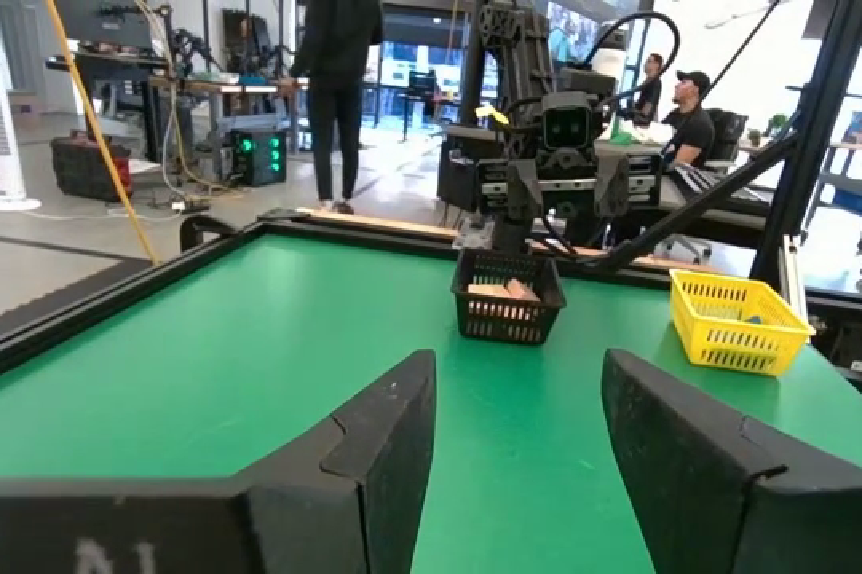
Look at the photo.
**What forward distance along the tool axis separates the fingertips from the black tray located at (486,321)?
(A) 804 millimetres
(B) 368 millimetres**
(B) 368 millimetres

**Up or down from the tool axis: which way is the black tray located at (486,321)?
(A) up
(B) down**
(B) down

